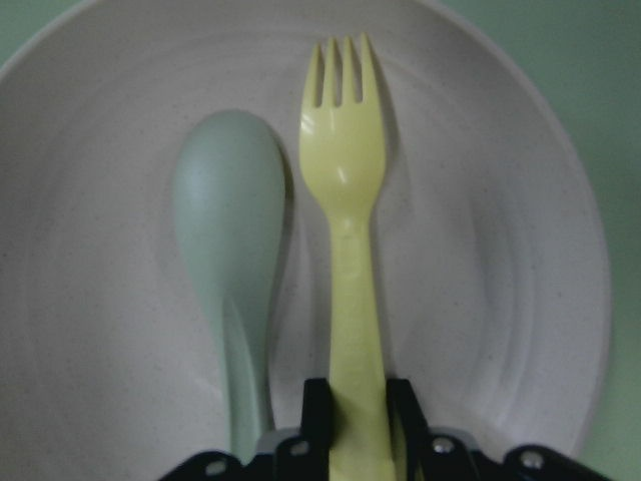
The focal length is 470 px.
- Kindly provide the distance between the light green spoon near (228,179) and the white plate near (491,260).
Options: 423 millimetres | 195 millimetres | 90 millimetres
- 90 millimetres
